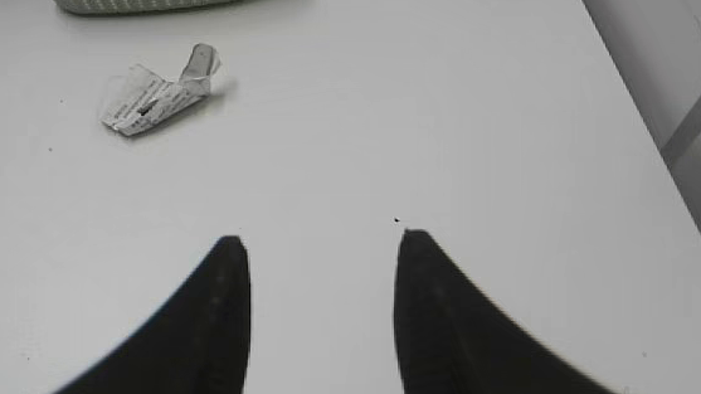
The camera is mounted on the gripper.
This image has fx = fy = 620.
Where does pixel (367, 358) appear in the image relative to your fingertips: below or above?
Pixel (367, 358) appears below the fingertips in the image.
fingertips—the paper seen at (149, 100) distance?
33.8 cm away.
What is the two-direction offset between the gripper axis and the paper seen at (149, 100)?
The gripper should go 11.7 cm left and 7.0 cm down.
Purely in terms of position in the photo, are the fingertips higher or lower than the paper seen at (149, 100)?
In the photo, the fingertips appear lower than the paper seen at (149, 100).
